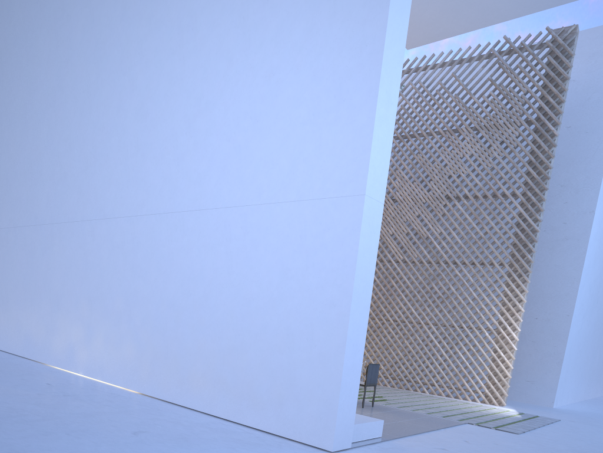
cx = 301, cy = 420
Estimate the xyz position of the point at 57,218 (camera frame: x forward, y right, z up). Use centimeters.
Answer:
(463, -233, 194)

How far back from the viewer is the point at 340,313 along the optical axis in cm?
266

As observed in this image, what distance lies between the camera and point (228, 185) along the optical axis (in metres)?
3.13

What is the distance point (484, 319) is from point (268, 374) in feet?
12.9

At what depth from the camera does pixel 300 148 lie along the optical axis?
9.00 ft

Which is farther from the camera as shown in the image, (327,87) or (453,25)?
(453,25)

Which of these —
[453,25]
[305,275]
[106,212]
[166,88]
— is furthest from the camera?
[453,25]

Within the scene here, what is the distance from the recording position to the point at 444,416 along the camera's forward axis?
15.1ft

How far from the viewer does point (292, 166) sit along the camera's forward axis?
9.14 ft

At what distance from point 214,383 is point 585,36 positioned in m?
6.57

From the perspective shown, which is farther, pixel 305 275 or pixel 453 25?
pixel 453 25

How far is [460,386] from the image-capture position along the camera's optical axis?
20.3 ft

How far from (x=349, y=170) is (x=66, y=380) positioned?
2.99 metres

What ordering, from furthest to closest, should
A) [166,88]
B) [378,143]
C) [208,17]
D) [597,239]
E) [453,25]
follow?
1. [597,239]
2. [453,25]
3. [166,88]
4. [208,17]
5. [378,143]

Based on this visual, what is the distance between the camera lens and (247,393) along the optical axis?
3.17 m

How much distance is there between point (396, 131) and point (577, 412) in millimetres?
4351

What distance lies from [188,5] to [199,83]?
53 cm

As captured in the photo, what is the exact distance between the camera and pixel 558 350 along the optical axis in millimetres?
6403

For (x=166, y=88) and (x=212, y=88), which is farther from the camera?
(x=166, y=88)

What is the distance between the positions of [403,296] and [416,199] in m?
1.26

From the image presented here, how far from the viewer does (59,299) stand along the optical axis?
15.5 feet

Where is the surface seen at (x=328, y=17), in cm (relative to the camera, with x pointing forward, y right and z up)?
(256, 14, 213)

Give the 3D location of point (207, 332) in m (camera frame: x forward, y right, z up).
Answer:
(3.38, -0.65, 0.62)
